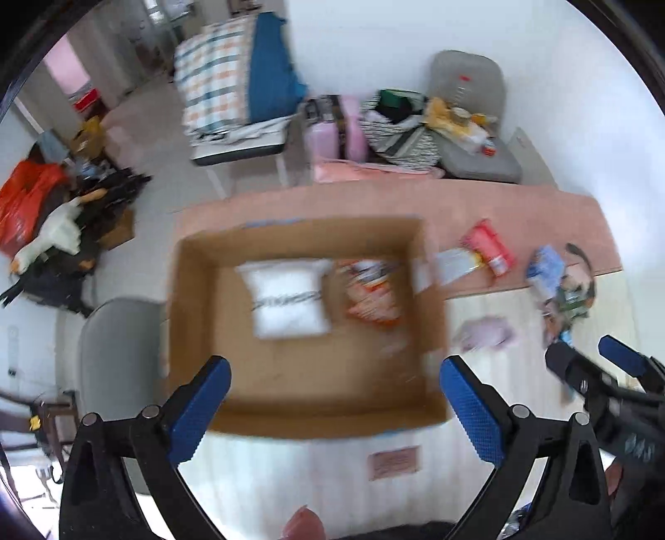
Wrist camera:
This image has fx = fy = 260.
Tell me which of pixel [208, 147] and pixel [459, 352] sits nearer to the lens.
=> That would be pixel [459, 352].
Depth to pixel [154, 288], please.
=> Estimated at 45.2 inches.
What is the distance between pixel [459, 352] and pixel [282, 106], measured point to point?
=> It comes to 38.9 inches.
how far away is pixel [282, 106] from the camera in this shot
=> It's roughly 31.6 inches from the lens.
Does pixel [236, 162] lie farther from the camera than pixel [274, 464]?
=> Yes.
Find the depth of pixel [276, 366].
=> Close to 13.6 inches.
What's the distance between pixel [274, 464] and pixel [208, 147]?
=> ~44.0 inches
